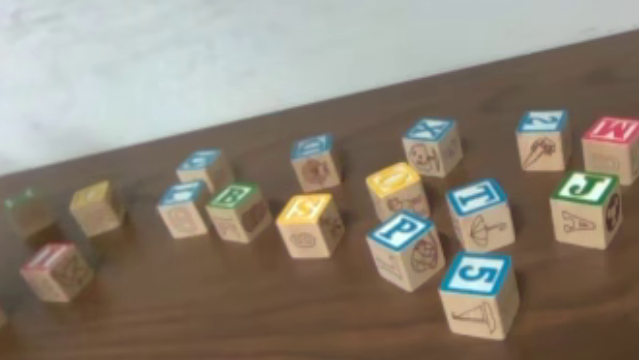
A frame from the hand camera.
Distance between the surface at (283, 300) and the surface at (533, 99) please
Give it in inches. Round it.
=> Approximately 10 in.
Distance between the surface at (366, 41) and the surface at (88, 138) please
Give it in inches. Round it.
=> Approximately 12 in.
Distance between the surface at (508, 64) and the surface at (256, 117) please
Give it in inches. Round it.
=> Approximately 10 in.
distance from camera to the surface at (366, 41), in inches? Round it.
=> Approximately 24 in.
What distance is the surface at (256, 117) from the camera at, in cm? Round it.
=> Approximately 65 cm.
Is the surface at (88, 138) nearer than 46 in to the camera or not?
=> Yes.
